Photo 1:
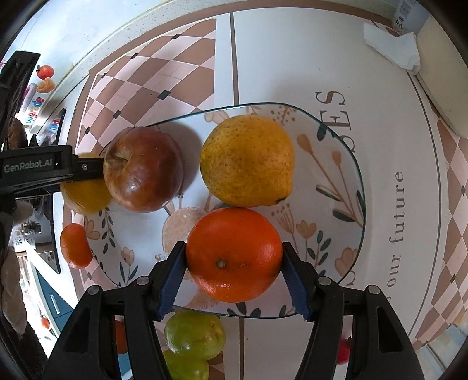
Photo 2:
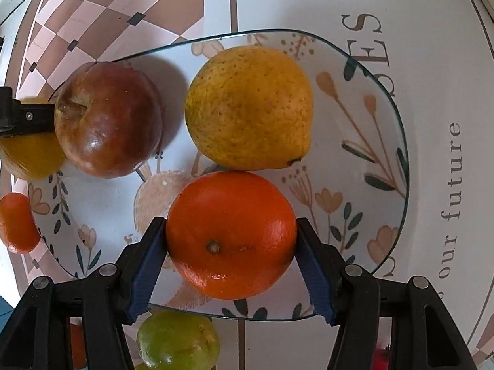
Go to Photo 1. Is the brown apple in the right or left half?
left

